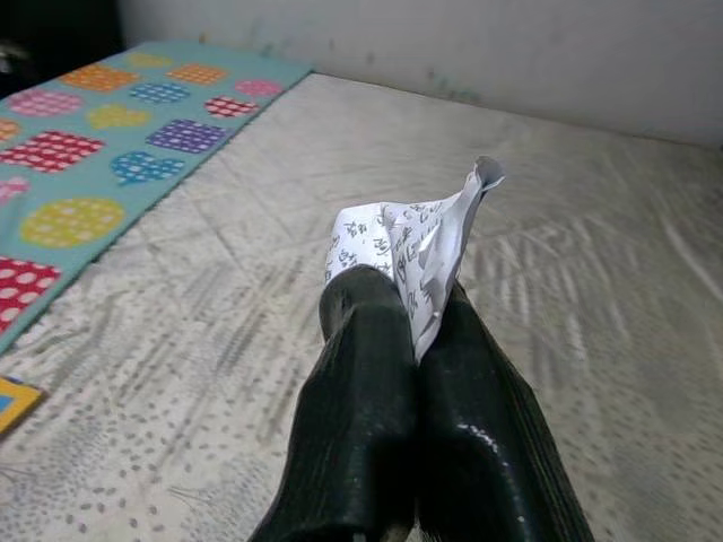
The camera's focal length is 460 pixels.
Tell me the distance from the viewpoint to point x=444, y=344. Use a full sentence.
Answer: Seen from the camera, point x=444, y=344 lies at a depth of 66 millimetres.
Which one's further back, point x=406, y=176 or point x=225, y=298? Use a full sentence.
Answer: Of the pair point x=406, y=176 and point x=225, y=298, the one farther out is point x=406, y=176.
What's the distance from my viewpoint to point x=697, y=279? Use a full sentence.
Answer: In this image, the depth of point x=697, y=279 is roughly 792 millimetres.
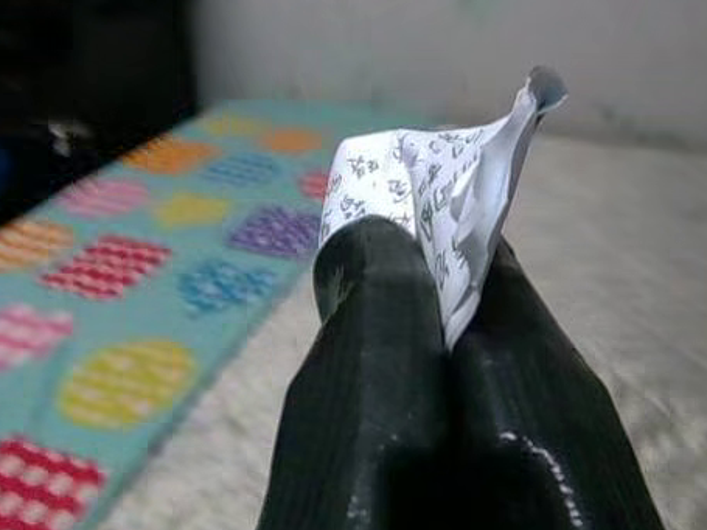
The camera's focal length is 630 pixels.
Tell me the distance from the viewpoint to point x=146, y=257. Use a full sentence.
Answer: Seen from the camera, point x=146, y=257 lies at a depth of 893 millimetres.
Which one's further back, point x=435, y=294 or point x=95, y=207? Use a full sentence.
Answer: Of the pair point x=435, y=294 and point x=95, y=207, the one farther out is point x=95, y=207.
What's the distance from my viewpoint to point x=215, y=454? Use a full sentence.
Answer: In this image, the depth of point x=215, y=454 is roughly 599 millimetres.
